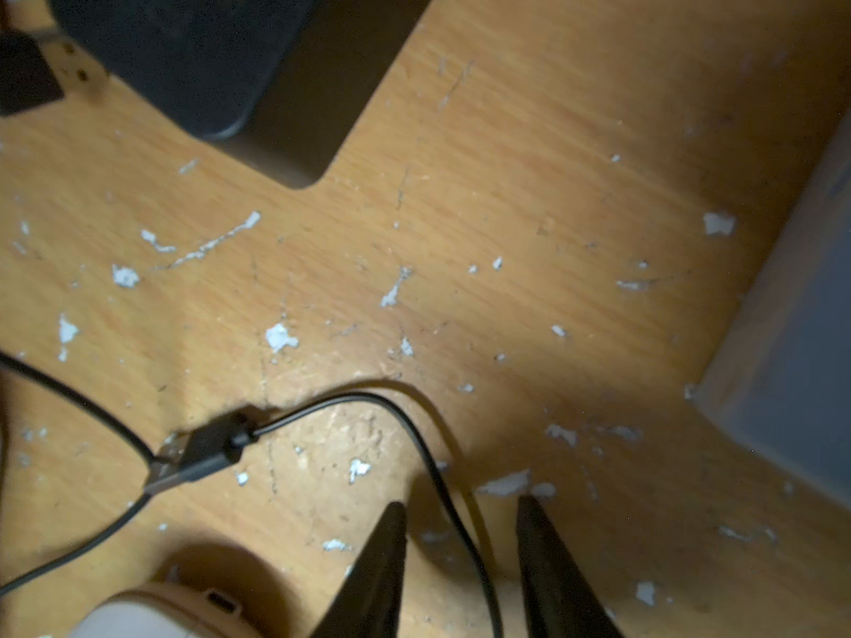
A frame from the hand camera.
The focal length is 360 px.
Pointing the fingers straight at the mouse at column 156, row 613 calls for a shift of 3 inches to the left and 1 inch down.
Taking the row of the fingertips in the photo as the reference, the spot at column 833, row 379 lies above it.
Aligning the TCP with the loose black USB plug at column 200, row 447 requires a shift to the left.
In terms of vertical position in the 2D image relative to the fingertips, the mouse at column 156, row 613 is further down.
